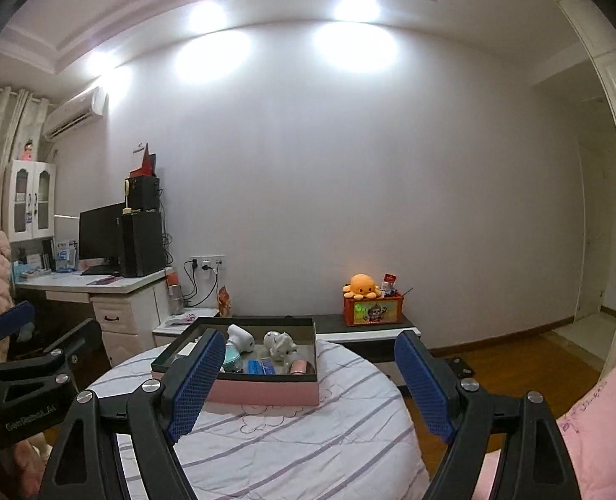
**Question:** In this picture, how far from the camera is point (299, 234)?
**Answer:** Its depth is about 1.56 m.

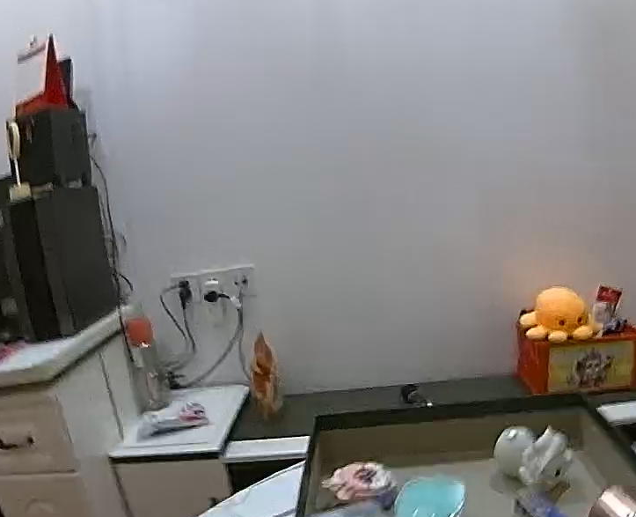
**Question:** In this picture, how far from the camera is point (492, 488)?
**Answer:** Its depth is about 0.44 m.

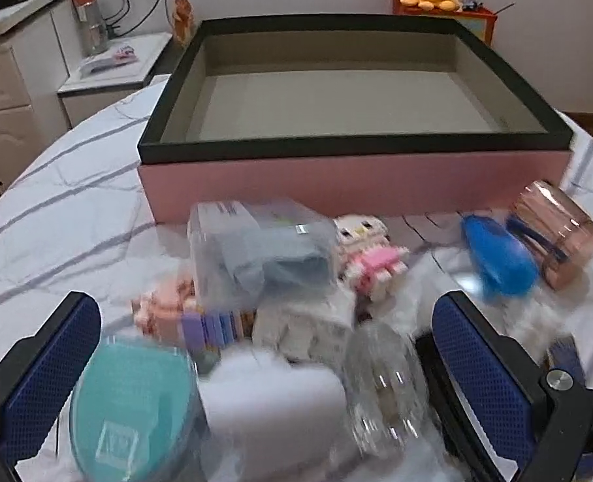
**Question:** In this picture, how far from the camera is point (571, 303)?
**Answer:** Its depth is about 0.20 m.

